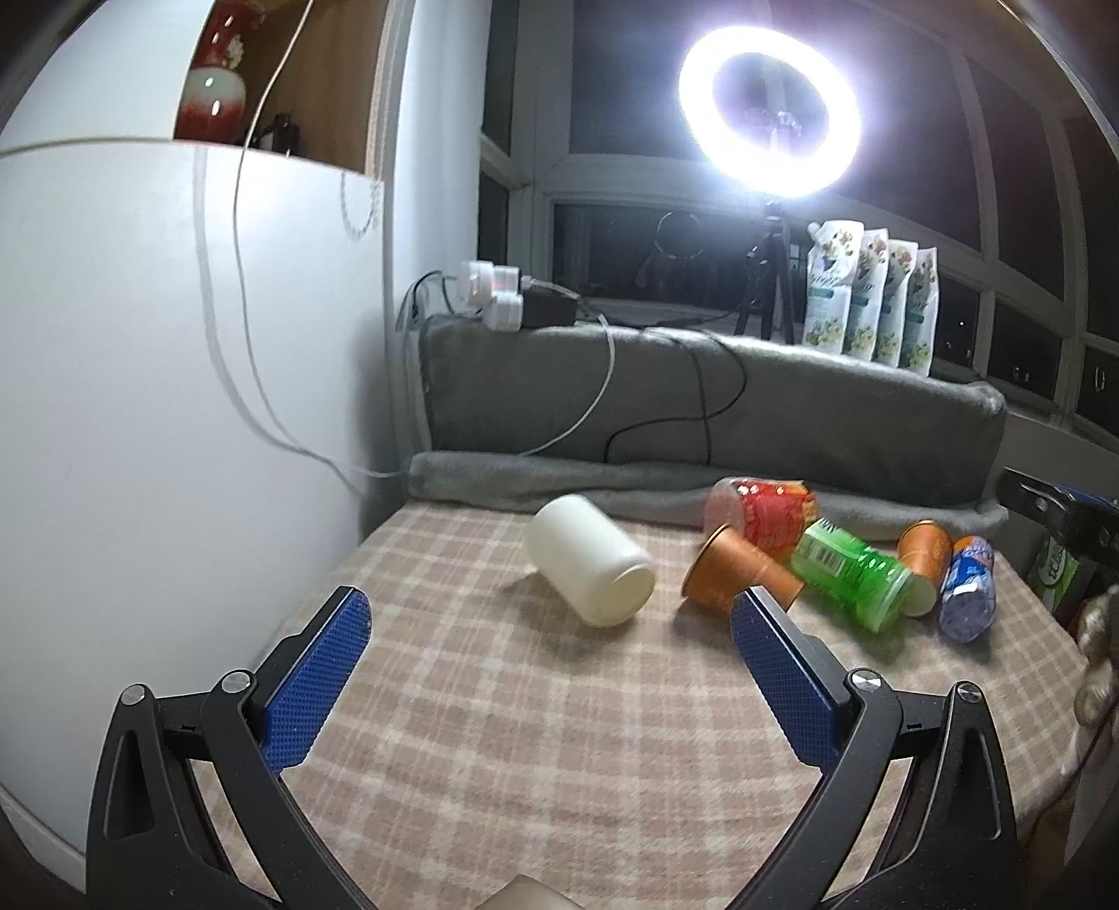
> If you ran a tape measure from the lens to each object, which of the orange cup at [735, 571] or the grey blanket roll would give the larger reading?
the grey blanket roll
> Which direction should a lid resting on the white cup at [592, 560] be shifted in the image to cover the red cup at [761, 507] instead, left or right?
right
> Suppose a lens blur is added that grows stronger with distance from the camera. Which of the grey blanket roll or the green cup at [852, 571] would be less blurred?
the green cup
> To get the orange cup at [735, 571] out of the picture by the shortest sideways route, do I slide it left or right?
right
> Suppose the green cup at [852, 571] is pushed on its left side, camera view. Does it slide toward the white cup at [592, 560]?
no
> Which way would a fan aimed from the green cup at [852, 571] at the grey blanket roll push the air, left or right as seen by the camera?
left
